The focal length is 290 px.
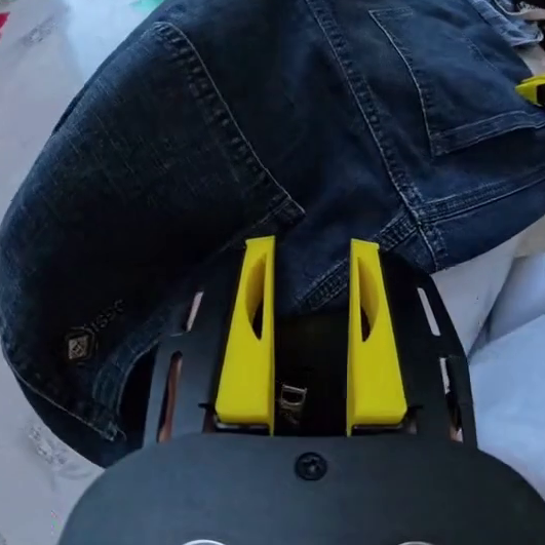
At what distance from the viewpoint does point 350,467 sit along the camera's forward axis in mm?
48

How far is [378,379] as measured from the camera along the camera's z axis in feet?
0.226

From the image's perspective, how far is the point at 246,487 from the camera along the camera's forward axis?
0.156 ft

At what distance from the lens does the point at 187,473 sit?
0.165ft

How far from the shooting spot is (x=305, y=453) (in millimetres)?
52

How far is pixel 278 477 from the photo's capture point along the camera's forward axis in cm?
4.9

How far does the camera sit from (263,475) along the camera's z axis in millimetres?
49

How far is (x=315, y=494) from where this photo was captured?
0.045m
